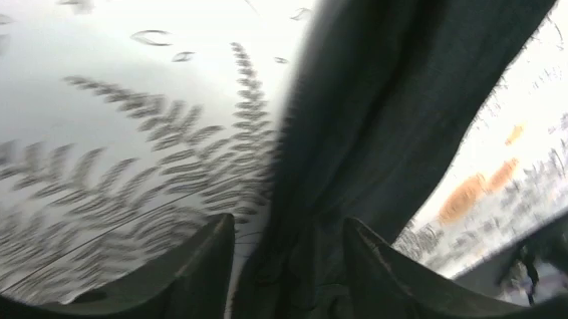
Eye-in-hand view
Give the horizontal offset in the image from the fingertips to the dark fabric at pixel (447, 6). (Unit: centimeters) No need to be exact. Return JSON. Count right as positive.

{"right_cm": 5}

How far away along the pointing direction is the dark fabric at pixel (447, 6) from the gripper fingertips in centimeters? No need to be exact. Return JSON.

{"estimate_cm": 4}

